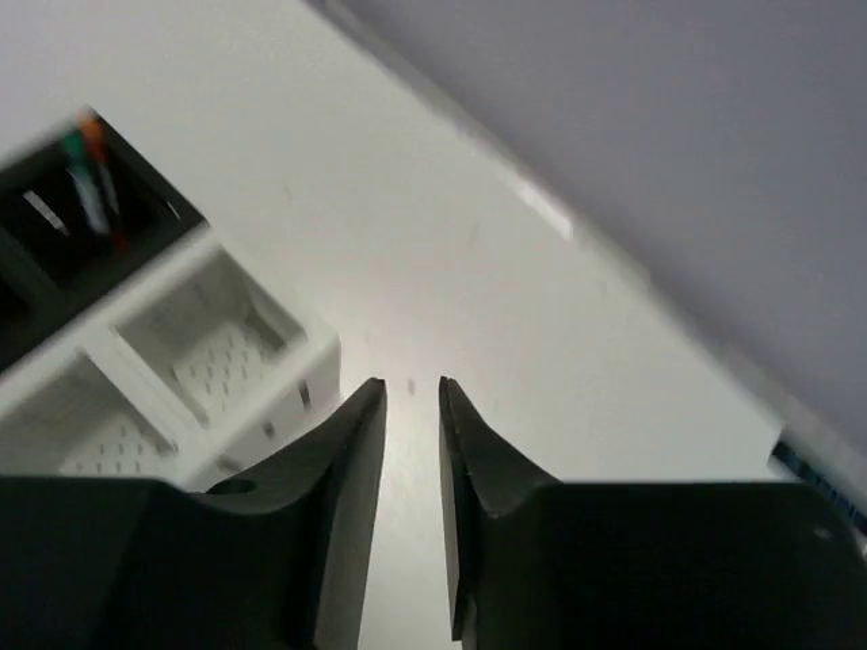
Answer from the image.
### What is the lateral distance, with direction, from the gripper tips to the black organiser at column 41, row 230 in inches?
9.8 in to the left, more or less.

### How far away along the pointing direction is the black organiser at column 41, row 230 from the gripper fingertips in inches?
The black organiser at column 41, row 230: 7.1 in.

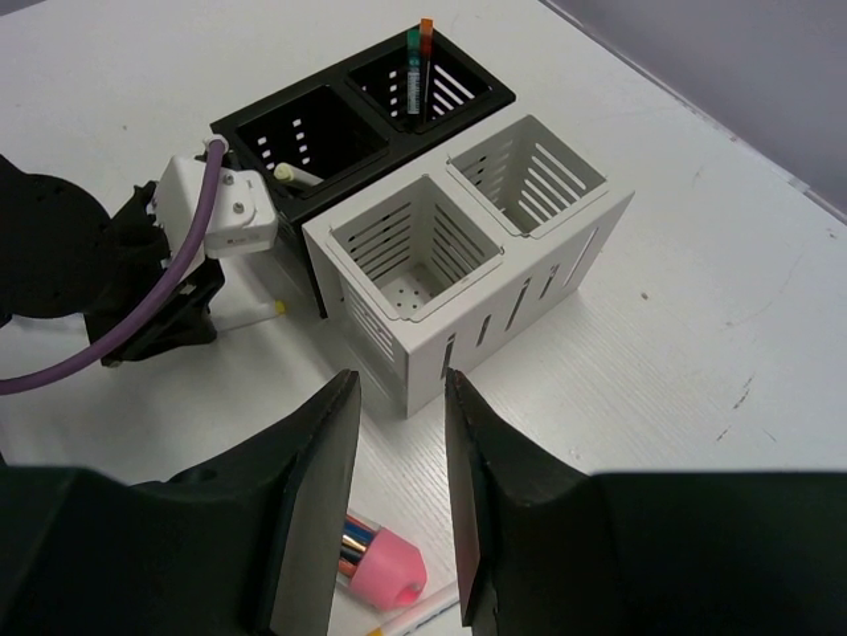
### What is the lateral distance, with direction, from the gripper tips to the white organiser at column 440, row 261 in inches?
0.7 in to the right, more or less.

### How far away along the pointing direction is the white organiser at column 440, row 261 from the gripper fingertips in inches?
The white organiser at column 440, row 261: 8.2 in.

